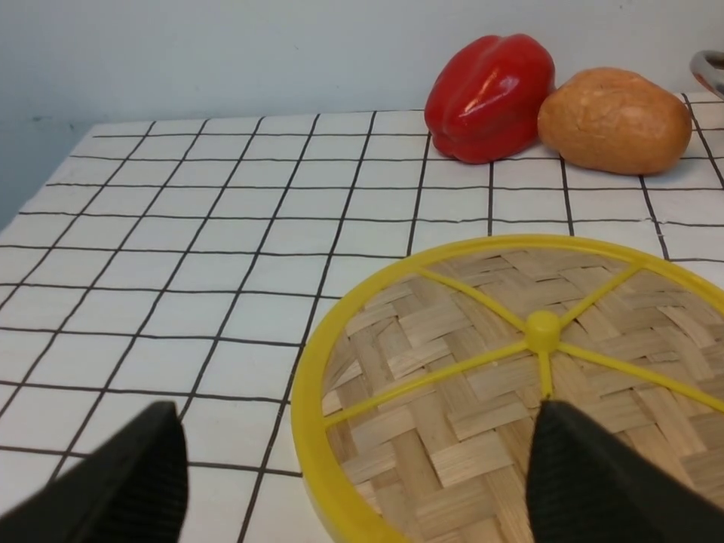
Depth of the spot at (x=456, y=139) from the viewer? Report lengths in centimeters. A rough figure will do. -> The spot at (x=456, y=139) sits 43 centimeters from the camera.
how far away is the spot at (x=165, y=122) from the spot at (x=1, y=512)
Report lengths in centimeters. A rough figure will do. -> The real-world distance between the spot at (x=1, y=512) and the spot at (x=165, y=122) is approximately 33 centimeters.
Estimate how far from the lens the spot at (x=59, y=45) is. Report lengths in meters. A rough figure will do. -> From where the picture was taken, the spot at (x=59, y=45) is about 0.50 meters away.
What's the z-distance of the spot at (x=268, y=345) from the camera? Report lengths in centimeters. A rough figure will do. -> Relative to the camera, the spot at (x=268, y=345) sits at a depth of 34 centimeters.
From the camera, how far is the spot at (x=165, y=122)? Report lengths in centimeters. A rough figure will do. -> Relative to the camera, the spot at (x=165, y=122) sits at a depth of 53 centimeters.
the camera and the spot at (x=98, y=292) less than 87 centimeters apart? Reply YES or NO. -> YES
